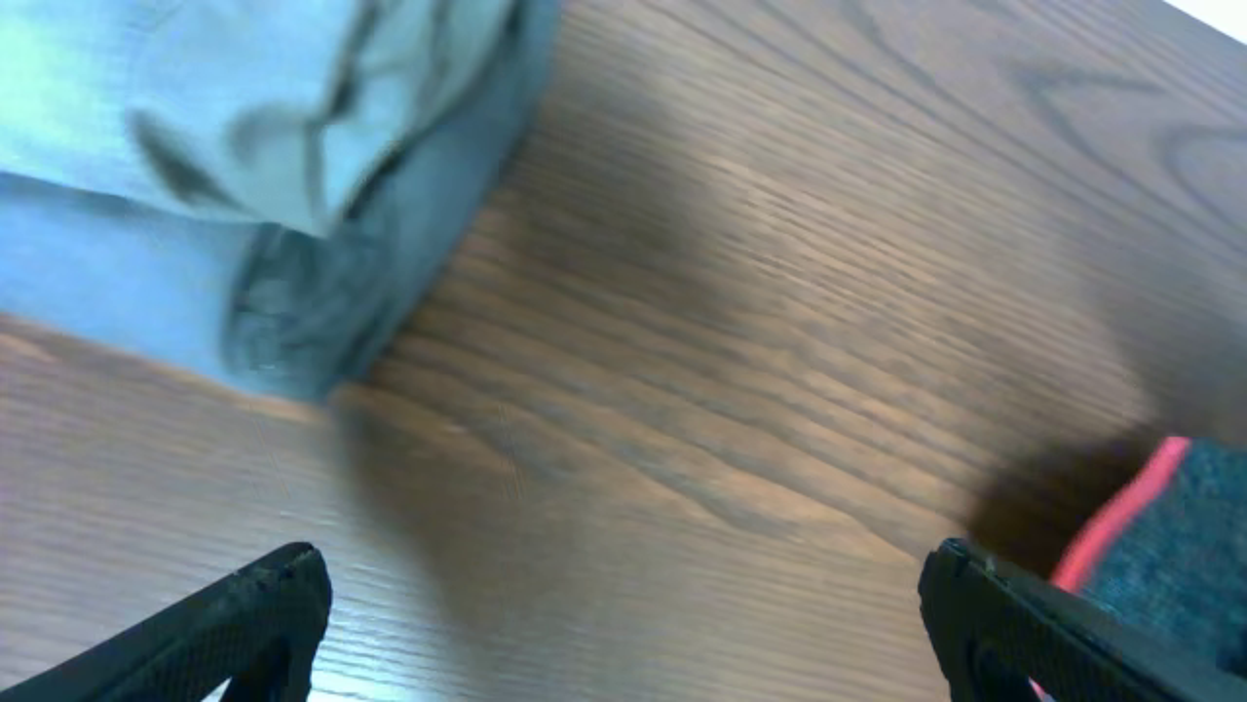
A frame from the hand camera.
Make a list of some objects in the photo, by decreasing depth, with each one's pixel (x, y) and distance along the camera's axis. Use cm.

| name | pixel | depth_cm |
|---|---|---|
| dark teal cloth | [1177, 572] | 23.8 |
| light blue cloth | [269, 309] | 16.8 |

